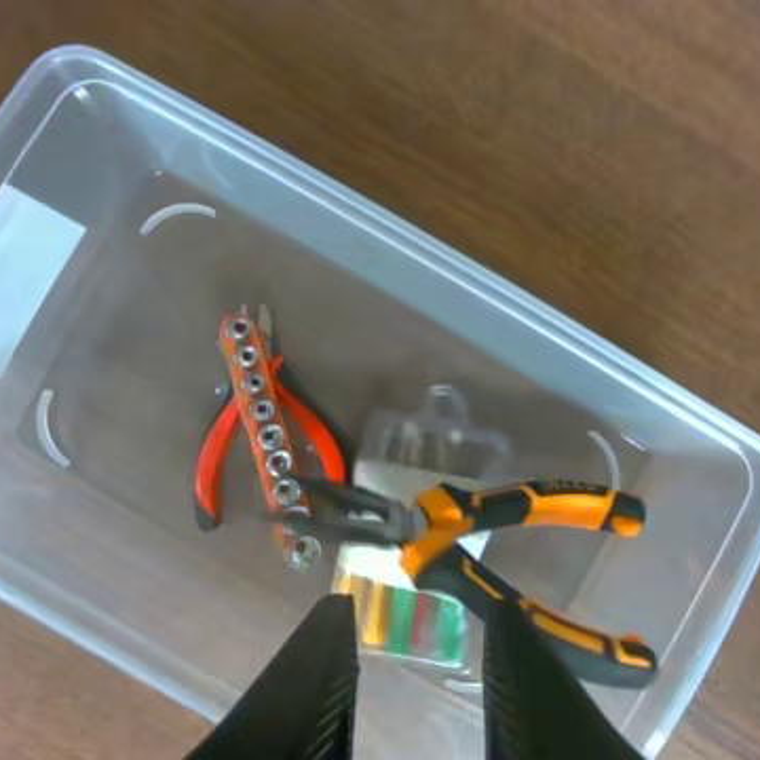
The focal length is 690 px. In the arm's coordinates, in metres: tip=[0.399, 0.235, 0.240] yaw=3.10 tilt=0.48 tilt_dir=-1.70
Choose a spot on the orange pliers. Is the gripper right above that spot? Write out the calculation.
Orange pliers: pixel (307, 419)
Where the gripper would land: (390, 474)
Offset right in the picture ≈ -0.041 m
Offset up in the picture ≈ 0.025 m
Picture right, in the arm's axes = (cos(yaw), sin(yaw)) = (cos(3.10), sin(3.10)) = (-0.999, 0.042)
Picture up, in the arm's axes = (-sin(yaw), cos(yaw)) = (-0.042, -0.999)
Move = offset right × picture right + offset up × picture up = -0.041 × (-0.999, 0.042) + 0.025 × (-0.042, -0.999) = (0.040, -0.027) m
Target = tip + move = (0.399, 0.235) + (0.040, -0.027) = (0.439, 0.208) m
Length of the move = √(0.040² + (-0.027)²) = 0.048 m
Lined up (within 0.02 m)? 0.048 ≥ 0.02, so no
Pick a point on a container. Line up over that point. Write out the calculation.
Container: pixel (125, 220)
Where the gripper would land: (390, 474)
Offset right in the picture ≈ -0.134 m
Offset up in the picture ≈ 0.125 m
Picture right, in the arm's axes = (cos(yaw), sin(yaw)) = (cos(3.10), sin(3.10)) = (-0.999, 0.042)
Picture up, in the arm's axes = (-sin(yaw), cos(yaw)) = (-0.042, -0.999)
Move = offset right × picture right + offset up × picture up = -0.134 × (-0.999, 0.042) + 0.125 × (-0.042, -0.999) = (0.129, -0.131) m
Target = tip + move = (0.399, 0.235) + (0.129, -0.131) = (0.528, 0.104) m
Length of the move = √(0.129² + (-0.131)²) = 0.184 m
Lined up before moving (within 0.02 m)? 0.184 ≥ 0.02, so no
